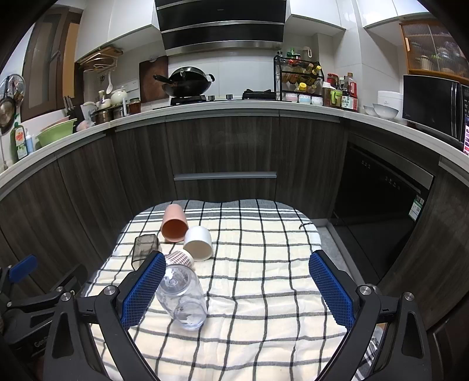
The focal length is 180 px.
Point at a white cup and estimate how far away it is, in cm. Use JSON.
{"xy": [198, 240], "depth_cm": 38.0}
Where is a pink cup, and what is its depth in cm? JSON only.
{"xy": [175, 226], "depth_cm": 48.0}
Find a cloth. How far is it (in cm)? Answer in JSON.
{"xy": [269, 326], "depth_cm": 26.4}
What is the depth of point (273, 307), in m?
0.30
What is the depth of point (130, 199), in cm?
108.8
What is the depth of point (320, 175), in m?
0.99
